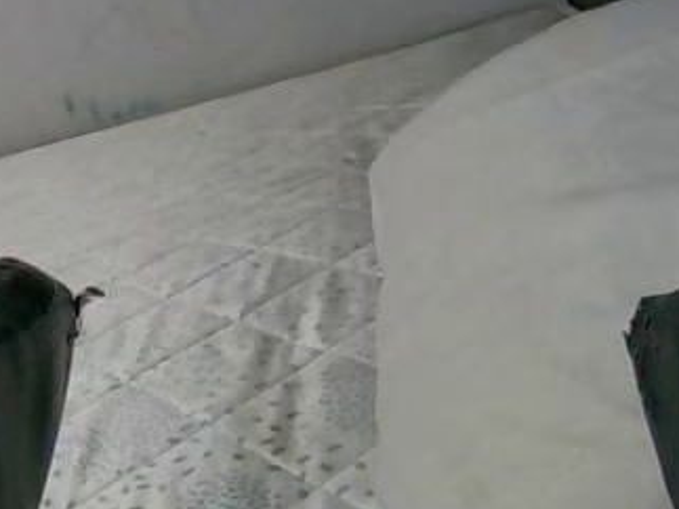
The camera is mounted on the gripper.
1. Which is farther from the spot the photo was taken from, pixel (492,476) or pixel (209,341)? Tell me briefly.
Pixel (209,341).
2. Give me the depth of pixel (663,133). (Unit: centimeters) Roughly is fine. Tell me briefly.
It's about 30 cm away.
3. What is the distance between the camera and pixel (276,215)? (Unit: centimeters) Roughly is fine. Tell me briefly.
That's 84 cm.
